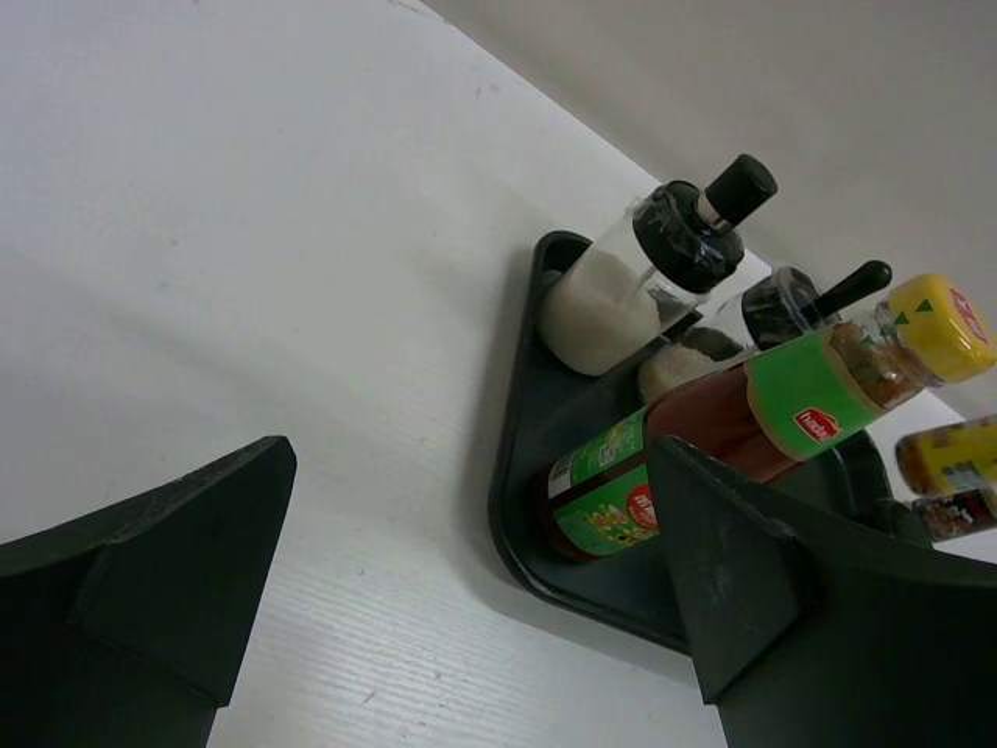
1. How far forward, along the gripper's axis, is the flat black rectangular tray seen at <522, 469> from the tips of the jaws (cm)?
8.1 centimetres more.
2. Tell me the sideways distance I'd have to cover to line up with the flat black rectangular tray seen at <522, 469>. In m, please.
That's 0.023 metres right.
